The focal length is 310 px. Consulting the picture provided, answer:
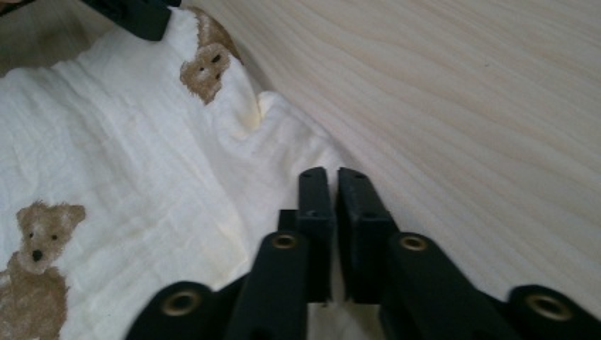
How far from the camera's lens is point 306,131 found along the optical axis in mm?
132

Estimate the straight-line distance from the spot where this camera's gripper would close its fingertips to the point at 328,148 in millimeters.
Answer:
21

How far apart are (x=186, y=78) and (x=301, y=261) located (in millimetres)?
133

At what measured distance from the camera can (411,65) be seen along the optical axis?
166 mm

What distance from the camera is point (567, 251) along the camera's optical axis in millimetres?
114

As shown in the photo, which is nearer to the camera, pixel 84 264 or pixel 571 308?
pixel 571 308

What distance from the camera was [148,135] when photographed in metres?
0.164

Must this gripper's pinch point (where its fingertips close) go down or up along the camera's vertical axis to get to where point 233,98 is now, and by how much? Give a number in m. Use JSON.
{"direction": "up", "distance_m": 0.038}

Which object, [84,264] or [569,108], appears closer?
[84,264]

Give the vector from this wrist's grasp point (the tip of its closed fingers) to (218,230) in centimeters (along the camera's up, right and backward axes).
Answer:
(-1.7, -4.0, -0.6)

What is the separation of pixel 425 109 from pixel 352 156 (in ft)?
0.146

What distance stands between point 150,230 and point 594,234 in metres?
0.172

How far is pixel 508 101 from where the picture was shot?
148mm

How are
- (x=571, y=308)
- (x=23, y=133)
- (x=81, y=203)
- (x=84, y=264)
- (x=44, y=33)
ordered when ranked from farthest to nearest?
(x=44, y=33)
(x=23, y=133)
(x=81, y=203)
(x=84, y=264)
(x=571, y=308)

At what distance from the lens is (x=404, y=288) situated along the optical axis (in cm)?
5.8

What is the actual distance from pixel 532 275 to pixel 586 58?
0.117 m

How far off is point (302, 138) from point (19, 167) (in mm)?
153

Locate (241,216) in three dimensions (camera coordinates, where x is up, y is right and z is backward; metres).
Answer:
(-0.018, -0.022, -0.118)

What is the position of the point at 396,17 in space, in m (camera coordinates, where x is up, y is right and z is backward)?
(0.092, 0.058, -0.185)

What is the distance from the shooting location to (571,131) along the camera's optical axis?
0.445ft

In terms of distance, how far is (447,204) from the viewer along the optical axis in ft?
0.423

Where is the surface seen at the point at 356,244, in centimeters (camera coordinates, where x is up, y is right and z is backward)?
(-1.8, 1.3, -7.3)

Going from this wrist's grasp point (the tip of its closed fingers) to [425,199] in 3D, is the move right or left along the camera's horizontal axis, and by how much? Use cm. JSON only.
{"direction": "right", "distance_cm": 4.5}

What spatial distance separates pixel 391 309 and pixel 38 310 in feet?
0.488

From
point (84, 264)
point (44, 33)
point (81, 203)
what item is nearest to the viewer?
point (84, 264)

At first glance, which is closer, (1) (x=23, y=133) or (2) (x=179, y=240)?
(2) (x=179, y=240)

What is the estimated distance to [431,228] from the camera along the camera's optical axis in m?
0.125
